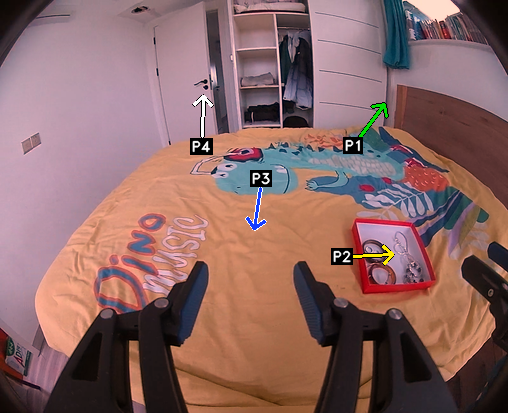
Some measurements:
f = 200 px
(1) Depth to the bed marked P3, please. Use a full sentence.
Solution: The camera sees the bed marked P3 at a depth of 52.8 cm.
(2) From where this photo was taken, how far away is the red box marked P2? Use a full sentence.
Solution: In camera coordinates, the red box marked P2 has a depth of 40.2 cm.
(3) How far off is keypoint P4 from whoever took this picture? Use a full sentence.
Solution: The camera sees keypoint P4 at a depth of 169.0 cm.
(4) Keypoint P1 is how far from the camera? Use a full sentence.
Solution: The distance from the camera to keypoint P1 is 131.2 cm.
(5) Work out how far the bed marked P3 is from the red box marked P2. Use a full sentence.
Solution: As the crow flies, the bed marked P3 to the red box marked P2 is 38.5 cm.
